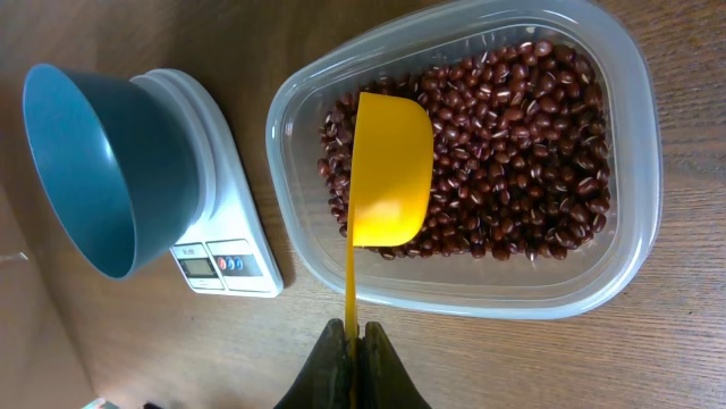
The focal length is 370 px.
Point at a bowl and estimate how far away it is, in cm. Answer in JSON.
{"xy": [121, 223], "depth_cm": 35.5}
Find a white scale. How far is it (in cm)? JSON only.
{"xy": [220, 251], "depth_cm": 35.0}
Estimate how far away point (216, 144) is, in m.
0.302
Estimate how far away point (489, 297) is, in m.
0.225
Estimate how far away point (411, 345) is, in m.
0.276
